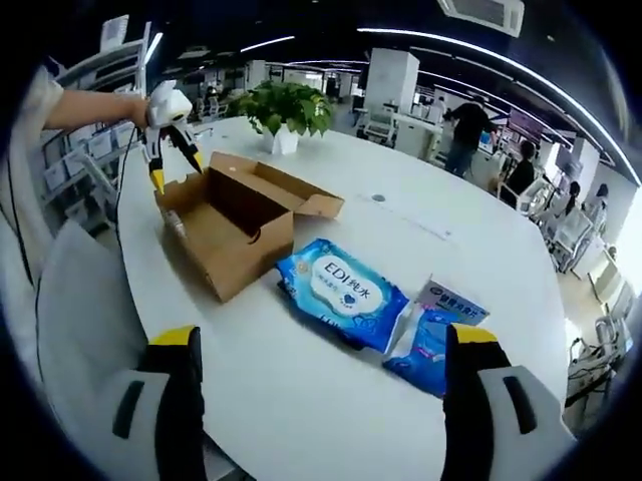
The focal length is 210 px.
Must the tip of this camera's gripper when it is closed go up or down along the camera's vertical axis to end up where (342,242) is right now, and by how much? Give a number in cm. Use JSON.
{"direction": "up", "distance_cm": 4.5}

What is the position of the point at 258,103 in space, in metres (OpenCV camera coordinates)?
(-0.219, -0.458, 0.601)

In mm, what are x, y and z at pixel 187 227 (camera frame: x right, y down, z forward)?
(-292, -19, 392)

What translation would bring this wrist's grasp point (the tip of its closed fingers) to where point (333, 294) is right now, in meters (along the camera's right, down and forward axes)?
(0.004, 0.021, 0.144)

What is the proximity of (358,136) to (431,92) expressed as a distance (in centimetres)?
372.6

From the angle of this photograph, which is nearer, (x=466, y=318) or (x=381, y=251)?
(x=466, y=318)

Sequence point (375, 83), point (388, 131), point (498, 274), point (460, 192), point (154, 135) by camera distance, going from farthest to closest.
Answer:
1. point (375, 83)
2. point (388, 131)
3. point (460, 192)
4. point (498, 274)
5. point (154, 135)

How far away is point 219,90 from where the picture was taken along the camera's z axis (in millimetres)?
4705

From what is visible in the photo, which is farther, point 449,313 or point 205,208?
point 205,208

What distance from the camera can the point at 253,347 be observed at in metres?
0.234

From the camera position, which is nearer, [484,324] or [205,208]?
[484,324]

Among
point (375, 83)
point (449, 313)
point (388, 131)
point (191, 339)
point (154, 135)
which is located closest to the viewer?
point (191, 339)

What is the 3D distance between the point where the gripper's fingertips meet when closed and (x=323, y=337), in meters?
0.151

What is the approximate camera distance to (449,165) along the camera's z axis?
2.280 m

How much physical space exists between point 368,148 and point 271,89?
56.2cm

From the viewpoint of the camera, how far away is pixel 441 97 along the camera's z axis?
4.466 m

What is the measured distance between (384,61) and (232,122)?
4896 millimetres

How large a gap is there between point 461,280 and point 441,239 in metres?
0.123

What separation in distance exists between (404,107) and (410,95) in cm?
50.9

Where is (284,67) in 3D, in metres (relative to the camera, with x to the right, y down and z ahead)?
(-1.155, -5.226, 4.913)

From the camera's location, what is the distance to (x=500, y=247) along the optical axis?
1.470 feet

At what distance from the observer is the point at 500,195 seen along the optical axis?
1651 millimetres

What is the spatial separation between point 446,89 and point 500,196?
495.7 cm

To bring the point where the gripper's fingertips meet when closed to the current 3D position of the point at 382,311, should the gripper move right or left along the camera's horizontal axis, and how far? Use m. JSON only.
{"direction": "right", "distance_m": 0.069}

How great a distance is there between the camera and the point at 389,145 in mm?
2984

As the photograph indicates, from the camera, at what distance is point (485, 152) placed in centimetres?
198.0

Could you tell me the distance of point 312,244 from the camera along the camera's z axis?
33.2 centimetres
